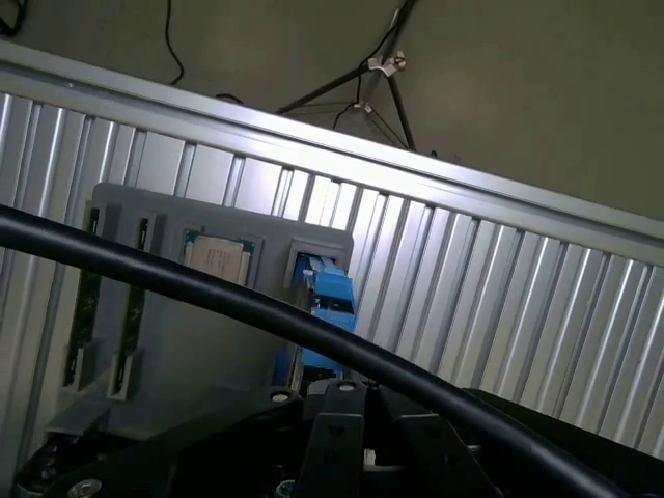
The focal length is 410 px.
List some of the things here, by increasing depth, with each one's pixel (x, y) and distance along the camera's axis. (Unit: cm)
1. green memory module: [88, 289]; 30.1 cm
2. green memory module: [129, 342]; 30.7 cm
3. black metal tripod: [382, 60]; 76.0 cm

